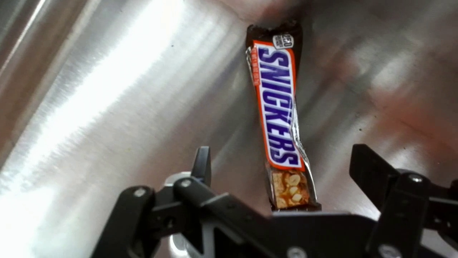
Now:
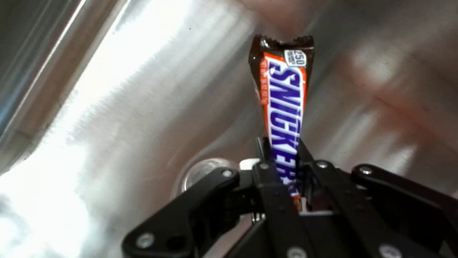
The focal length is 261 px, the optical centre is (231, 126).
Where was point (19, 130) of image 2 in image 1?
out of view
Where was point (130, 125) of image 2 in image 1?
[102, 165]
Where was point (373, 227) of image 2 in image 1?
on the gripper
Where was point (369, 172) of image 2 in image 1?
on the gripper
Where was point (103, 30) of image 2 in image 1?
[65, 50]
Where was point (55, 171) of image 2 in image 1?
[8, 226]
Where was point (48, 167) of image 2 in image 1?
out of view
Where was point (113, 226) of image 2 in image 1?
out of view
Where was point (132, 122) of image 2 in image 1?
[104, 161]
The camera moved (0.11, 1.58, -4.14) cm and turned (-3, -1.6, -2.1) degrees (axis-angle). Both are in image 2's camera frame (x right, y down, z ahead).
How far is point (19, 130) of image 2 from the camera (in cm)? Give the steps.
Match in image 1: out of view, so can't triangulate
Estimated depth ≈ 22.4 cm
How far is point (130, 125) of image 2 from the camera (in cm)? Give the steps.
Match in image 1: (102, 165)
Lens distortion: small
Corrected for the turn = (102, 165) rotated by (3, 1.6, 2.1) degrees = (111, 146)
Shift in y = 146 - 125 = 21 px
Pixels from centre = 146 - 126 = 20 px
Depth = (focal length * move down - pixels from centre * move ahead) / shift = (261 * 1.58 - 20 * (-4.14)) / 21 = (412.38 - (-82.8)) / 21 = 495.18 / 21 = 23.6 cm
